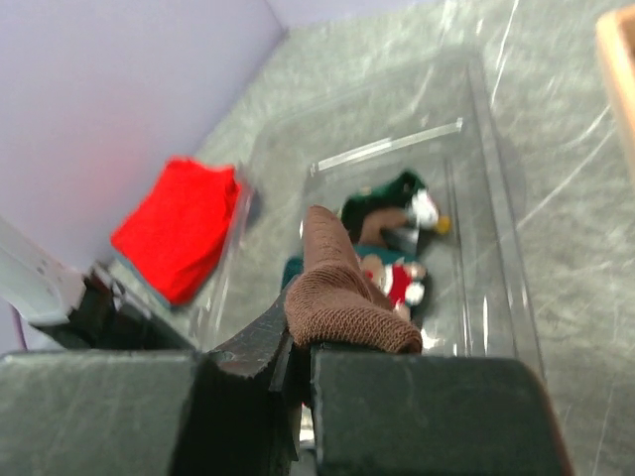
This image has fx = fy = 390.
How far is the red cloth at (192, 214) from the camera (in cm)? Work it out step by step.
Physical size ≈ 22.2 cm
Endpoints: (143, 277), (229, 167)
Apparent size = √((229 - 143)² + (277 - 167)²) = 140 px
Distance = focal length × physical size / apparent size = 390 × 22.2 / 140 = 61.8 cm
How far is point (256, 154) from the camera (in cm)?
54.7
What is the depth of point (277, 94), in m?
0.801
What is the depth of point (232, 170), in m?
0.640
